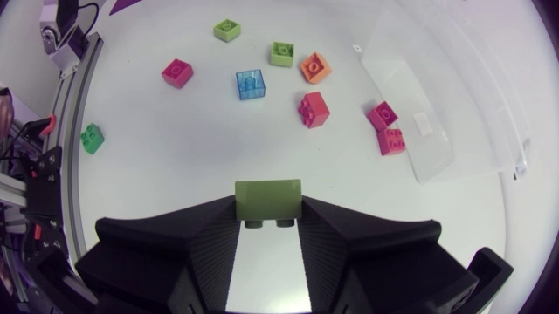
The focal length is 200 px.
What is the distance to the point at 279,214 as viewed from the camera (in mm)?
90

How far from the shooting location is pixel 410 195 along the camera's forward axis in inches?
8.71

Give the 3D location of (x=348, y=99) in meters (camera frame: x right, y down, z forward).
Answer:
(0.110, -0.067, 0.263)

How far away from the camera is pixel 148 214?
0.618ft

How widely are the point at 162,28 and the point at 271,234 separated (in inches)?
15.68

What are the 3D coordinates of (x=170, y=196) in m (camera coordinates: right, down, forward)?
(-0.113, 0.056, 0.198)

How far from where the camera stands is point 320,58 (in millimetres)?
243

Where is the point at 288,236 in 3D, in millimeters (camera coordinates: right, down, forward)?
(18, 96, 196)

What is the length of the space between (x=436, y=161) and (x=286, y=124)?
7.99 inches

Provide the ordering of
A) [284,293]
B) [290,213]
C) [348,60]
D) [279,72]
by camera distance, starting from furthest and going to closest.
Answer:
1. [348,60]
2. [279,72]
3. [284,293]
4. [290,213]

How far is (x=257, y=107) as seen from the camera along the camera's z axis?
0.803 feet

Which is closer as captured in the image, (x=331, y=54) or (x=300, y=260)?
(x=300, y=260)

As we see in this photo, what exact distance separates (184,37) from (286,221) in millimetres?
338

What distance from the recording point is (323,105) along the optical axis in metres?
0.217

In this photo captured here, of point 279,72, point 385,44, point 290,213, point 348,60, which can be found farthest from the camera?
point 348,60

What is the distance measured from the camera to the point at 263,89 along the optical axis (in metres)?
0.230

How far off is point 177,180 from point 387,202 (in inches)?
10.09

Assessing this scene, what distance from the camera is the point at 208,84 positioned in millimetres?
252

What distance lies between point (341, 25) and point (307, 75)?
0.188 m

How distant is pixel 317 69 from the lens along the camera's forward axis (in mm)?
246

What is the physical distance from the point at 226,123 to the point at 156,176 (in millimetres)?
107

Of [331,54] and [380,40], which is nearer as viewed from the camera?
[380,40]

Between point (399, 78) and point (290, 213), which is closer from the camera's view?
point (290, 213)
